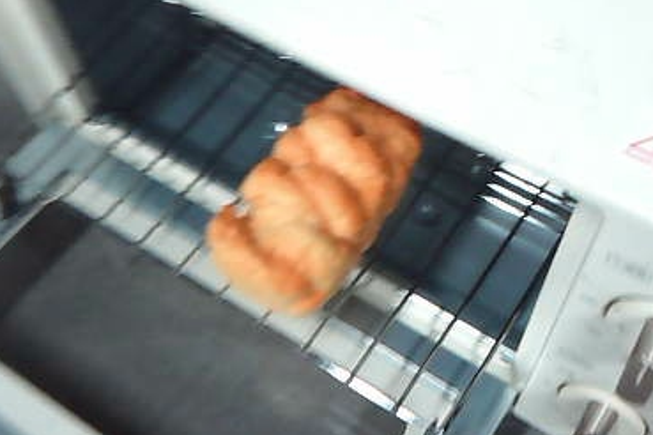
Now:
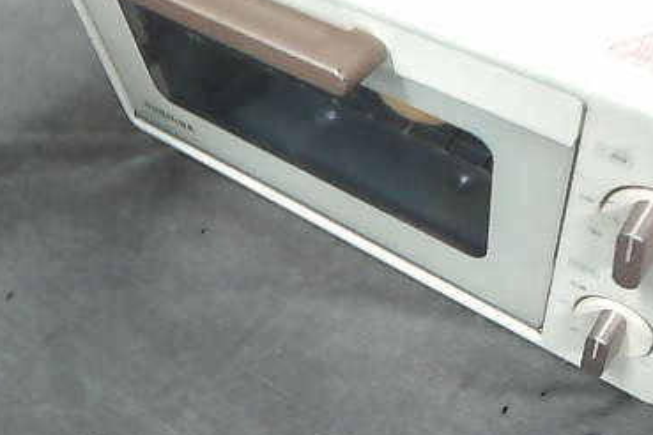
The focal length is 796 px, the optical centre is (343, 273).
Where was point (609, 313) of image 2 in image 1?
[600, 405]
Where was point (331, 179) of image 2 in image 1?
hidden
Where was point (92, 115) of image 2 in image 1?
[5, 116]
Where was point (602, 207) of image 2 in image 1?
[606, 312]
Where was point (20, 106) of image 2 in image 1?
out of view
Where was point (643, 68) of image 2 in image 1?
out of view
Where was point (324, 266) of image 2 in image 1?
hidden
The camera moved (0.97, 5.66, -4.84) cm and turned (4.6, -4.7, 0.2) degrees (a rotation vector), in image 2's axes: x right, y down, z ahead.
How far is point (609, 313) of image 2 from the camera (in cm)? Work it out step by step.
In image 1: (600, 405)
Lens distortion: small
With the camera's turn undone = (600, 405) rotated by (-4.6, 4.7, -0.2) degrees = (680, 476)
Shift in y = 476 - 313 = 163 px
Pixels from centre = 476 - 273 = 203 px
Depth = (focal length * move down - pixels from centre * move ahead) / shift = (796 * 5.66 - 203 * (-4.84)) / 163 = (4505.36 - (-982.52)) / 163 = 5487.88 / 163 = 33.7 cm
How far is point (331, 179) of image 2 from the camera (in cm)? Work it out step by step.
In image 1: hidden, so can't triangulate
Depth by eye ~ 43.1 cm
